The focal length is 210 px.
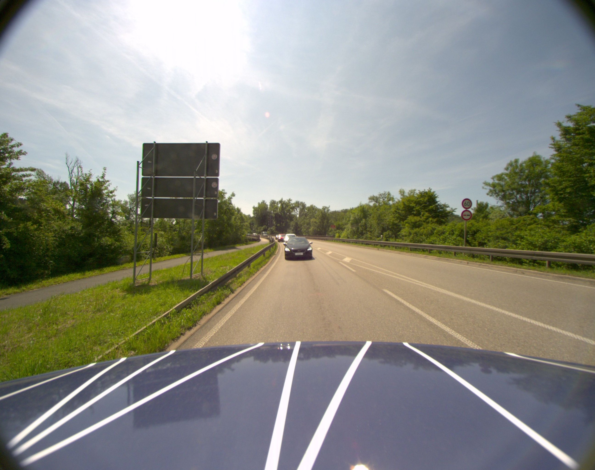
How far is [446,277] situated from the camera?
7672mm

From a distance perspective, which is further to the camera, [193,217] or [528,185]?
[528,185]

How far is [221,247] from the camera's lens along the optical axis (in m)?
24.1

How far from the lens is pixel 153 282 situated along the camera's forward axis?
7.64 m

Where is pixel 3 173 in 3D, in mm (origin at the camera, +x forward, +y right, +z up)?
(7722, -10902, 2358)

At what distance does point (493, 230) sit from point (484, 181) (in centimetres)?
3081

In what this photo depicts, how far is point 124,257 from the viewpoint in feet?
43.7

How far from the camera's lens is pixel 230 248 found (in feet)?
77.8

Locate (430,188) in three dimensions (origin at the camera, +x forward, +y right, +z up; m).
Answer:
(22.99, 14.51, 5.39)

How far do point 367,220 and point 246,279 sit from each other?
27029 millimetres

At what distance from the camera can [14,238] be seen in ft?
28.8

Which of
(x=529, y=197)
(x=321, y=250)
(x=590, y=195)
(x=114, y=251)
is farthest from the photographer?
(x=529, y=197)

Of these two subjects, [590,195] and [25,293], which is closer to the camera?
[25,293]

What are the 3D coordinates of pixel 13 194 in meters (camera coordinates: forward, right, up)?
(9.01, -12.29, 1.86)

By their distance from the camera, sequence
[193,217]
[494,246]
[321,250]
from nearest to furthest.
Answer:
[193,217] < [494,246] < [321,250]

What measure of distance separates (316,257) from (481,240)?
9.42 m

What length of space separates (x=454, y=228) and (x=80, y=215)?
2331 centimetres

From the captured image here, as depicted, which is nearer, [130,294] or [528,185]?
[130,294]

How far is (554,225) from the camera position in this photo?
10.0 m

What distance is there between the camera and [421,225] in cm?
1958

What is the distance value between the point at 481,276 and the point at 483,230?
298 inches

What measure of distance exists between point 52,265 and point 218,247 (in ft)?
50.9

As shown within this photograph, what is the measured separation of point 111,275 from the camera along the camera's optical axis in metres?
10.5
